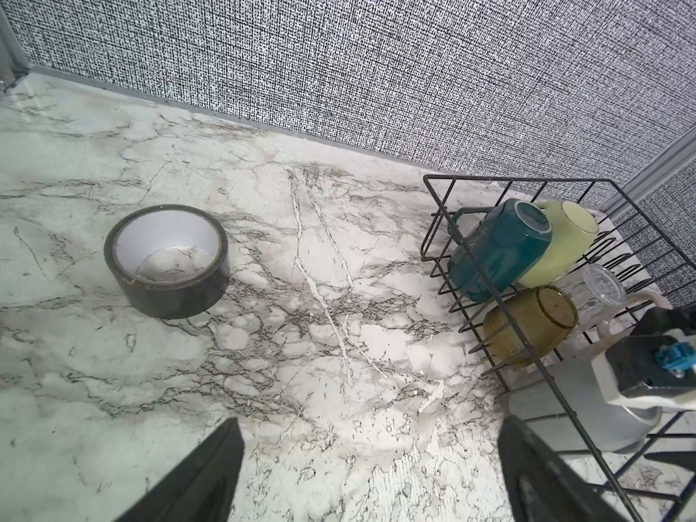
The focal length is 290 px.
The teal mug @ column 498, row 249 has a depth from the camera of 31.8 centimeters.
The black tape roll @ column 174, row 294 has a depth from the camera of 26.1 centimeters.
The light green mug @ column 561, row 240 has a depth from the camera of 35.5 centimeters.
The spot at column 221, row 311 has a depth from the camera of 30.5 centimeters.
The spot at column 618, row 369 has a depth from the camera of 18.0 centimeters.
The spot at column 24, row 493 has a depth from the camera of 20.4 centimeters.
